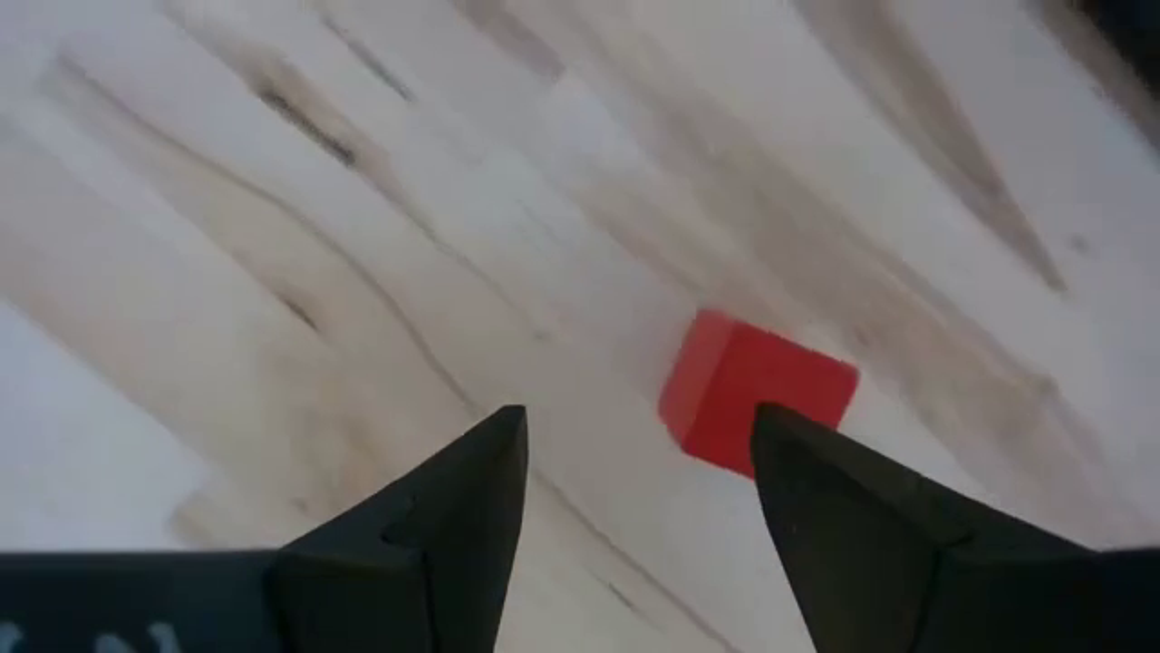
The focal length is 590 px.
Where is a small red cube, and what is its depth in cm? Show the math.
Pixel: (744, 369)
Edge pixels: (728, 466), (780, 338)
Size in the image = sqrt((780 - 728)^2 + (466 - 338)^2) = 138 px
True size: about 2.8 cm
Distance = focal length * true size / size in the image = 590 * 2.8 / 138 = 12.0 cm
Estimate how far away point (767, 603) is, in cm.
15.4
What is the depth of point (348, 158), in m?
0.136
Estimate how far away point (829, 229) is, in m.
0.142
